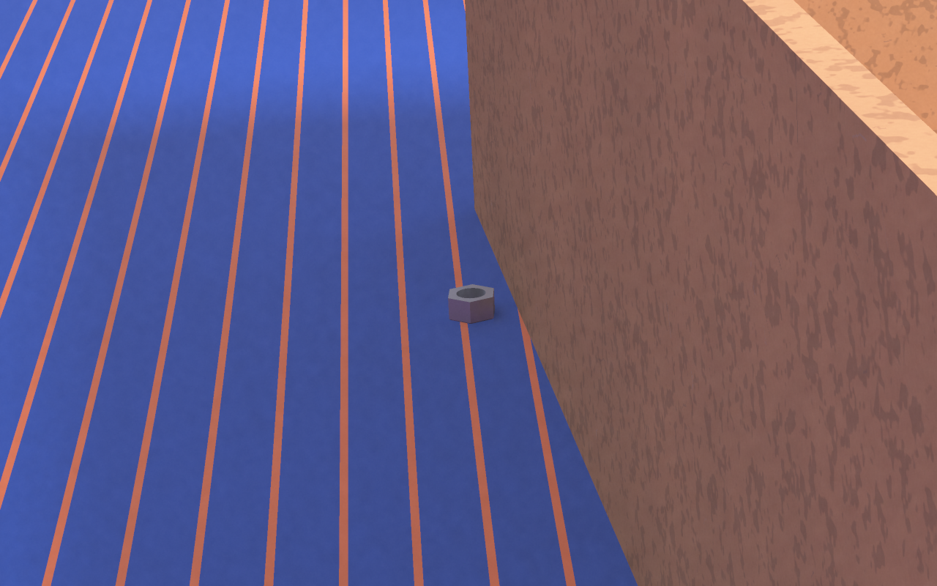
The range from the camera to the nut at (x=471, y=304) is 0.551 m.
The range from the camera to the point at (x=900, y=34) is 0.619 m.
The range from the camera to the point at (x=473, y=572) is 0.441 m.
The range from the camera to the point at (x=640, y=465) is 0.421 m.
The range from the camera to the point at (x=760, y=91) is 0.312 m.
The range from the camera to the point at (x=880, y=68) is 0.621 m.
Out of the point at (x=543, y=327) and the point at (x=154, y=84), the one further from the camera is the point at (x=154, y=84).
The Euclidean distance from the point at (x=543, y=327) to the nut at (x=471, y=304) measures 0.033 m.
